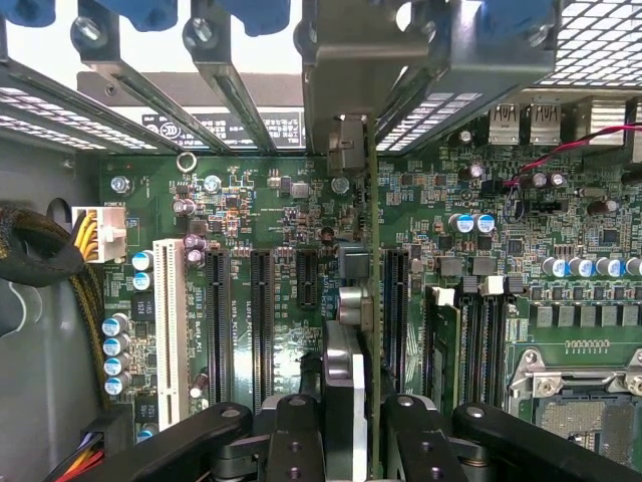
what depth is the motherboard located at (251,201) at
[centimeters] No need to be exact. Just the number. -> 18
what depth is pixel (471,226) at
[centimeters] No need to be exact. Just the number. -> 18
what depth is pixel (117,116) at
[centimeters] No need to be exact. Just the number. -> 12
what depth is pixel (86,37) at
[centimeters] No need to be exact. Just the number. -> 7
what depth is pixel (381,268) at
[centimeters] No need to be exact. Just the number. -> 18
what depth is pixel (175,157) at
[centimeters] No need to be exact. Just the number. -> 18
